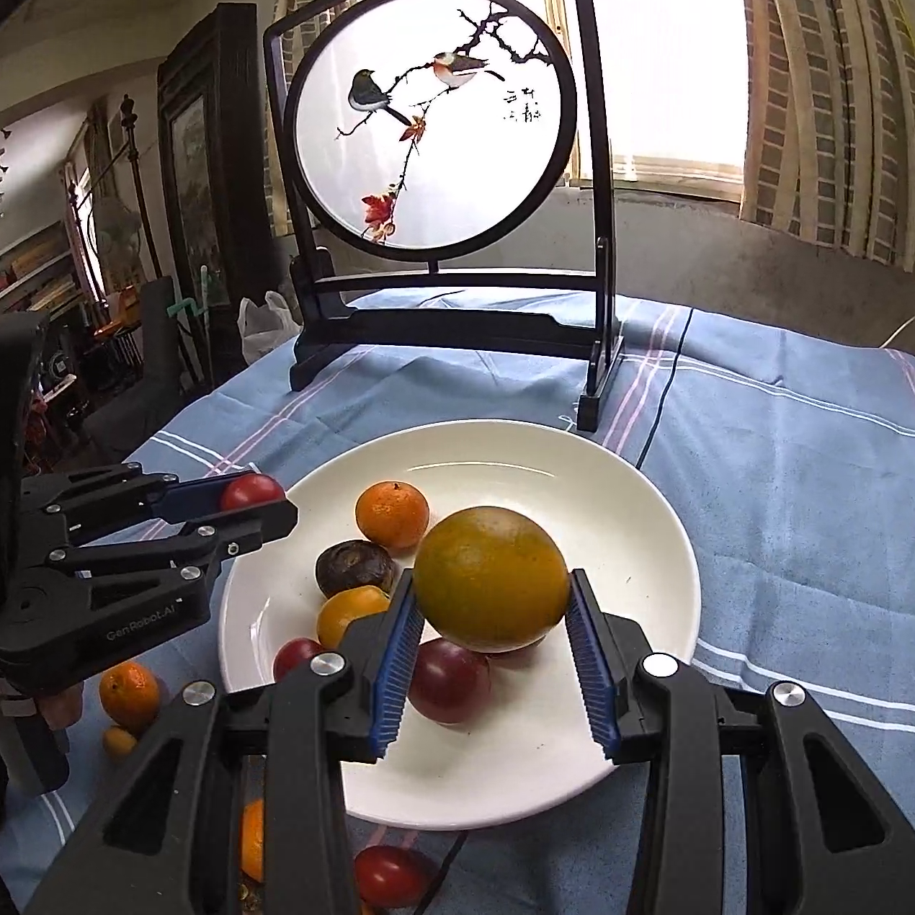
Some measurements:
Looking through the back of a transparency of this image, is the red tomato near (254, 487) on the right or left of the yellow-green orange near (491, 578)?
right

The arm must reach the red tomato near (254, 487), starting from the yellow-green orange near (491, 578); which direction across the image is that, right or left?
left

